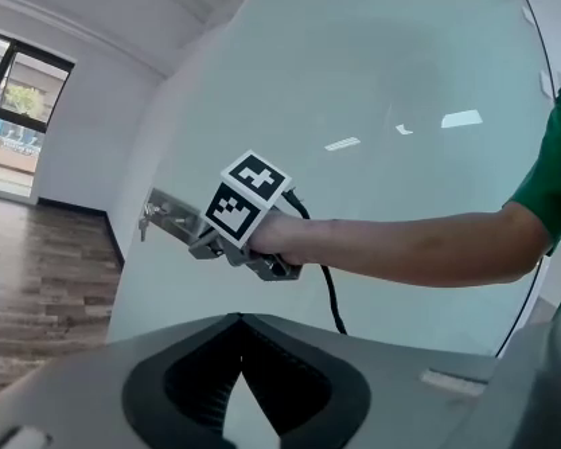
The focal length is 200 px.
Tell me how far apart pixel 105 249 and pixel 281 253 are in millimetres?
2202

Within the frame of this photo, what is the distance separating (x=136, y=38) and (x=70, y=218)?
2290 millimetres

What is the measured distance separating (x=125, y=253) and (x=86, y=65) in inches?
87.68

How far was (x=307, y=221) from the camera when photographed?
264 mm

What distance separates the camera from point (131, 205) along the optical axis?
163.0cm

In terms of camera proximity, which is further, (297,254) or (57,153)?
(57,153)

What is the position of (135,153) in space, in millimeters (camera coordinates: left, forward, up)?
(1635, 1867, 815)

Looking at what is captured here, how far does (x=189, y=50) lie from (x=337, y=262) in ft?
9.112

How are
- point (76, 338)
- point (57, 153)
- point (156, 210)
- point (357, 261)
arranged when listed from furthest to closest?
point (57, 153)
point (76, 338)
point (156, 210)
point (357, 261)

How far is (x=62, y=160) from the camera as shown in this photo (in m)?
1.451

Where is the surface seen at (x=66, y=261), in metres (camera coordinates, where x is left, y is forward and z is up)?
(1.735, 1.110, -0.339)

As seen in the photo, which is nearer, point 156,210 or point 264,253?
point 264,253

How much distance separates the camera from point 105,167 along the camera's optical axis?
6.100 feet

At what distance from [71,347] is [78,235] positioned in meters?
1.396

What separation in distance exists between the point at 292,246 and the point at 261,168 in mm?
103

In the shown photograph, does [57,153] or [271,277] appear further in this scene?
[57,153]

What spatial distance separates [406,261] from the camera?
225mm

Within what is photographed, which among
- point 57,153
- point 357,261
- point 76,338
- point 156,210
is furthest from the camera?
point 57,153

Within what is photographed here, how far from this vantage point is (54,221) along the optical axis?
4.525 feet

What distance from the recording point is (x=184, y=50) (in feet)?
5.929

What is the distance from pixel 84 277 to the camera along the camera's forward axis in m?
1.116

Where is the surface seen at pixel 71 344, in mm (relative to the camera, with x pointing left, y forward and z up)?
(1087, 660, -690)

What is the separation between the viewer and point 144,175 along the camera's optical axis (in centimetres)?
157.1
